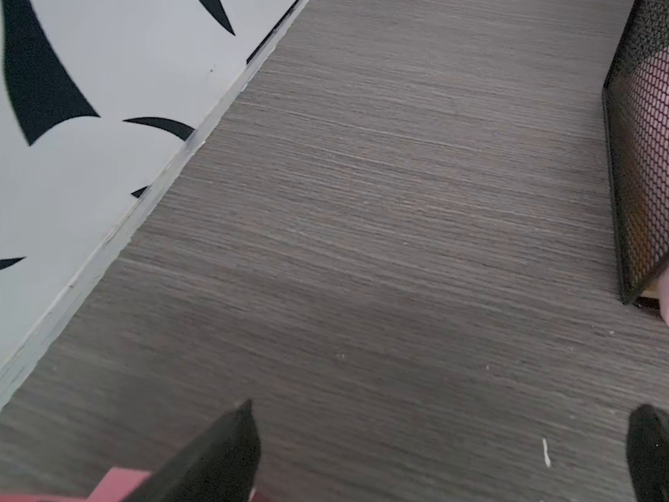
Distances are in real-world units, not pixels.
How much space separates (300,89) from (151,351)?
7.50 inches

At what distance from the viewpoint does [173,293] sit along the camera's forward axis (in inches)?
9.68

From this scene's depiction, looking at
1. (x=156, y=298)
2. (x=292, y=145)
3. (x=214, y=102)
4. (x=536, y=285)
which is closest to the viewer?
(x=536, y=285)

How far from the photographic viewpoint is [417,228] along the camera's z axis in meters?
0.229

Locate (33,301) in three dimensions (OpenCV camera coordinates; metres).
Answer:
(-0.186, 0.027, 0.321)

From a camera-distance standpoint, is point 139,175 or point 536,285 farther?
point 139,175

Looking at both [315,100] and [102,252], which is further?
[102,252]

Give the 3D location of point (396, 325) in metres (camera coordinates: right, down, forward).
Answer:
(0.033, 0.035, 0.205)

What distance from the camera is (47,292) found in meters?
0.326

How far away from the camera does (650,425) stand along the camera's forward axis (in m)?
0.074

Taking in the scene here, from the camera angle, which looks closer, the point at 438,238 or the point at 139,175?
the point at 438,238

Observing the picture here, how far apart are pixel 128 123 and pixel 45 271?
10.9 centimetres

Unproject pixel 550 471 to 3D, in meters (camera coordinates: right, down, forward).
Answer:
(0.090, 0.086, 0.159)

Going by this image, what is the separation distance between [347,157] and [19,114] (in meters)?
0.195

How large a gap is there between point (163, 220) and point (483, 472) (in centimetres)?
22.0

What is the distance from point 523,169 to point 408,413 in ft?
0.494

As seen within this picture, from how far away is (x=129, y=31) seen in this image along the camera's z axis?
1.069ft

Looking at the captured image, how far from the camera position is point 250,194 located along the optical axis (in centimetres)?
27.1

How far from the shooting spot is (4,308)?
1.015 feet

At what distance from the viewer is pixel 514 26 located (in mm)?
308

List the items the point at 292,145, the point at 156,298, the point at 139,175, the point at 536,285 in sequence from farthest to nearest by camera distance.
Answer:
1. the point at 139,175
2. the point at 292,145
3. the point at 156,298
4. the point at 536,285

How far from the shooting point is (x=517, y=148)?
9.49 inches

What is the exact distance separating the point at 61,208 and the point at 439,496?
297 mm
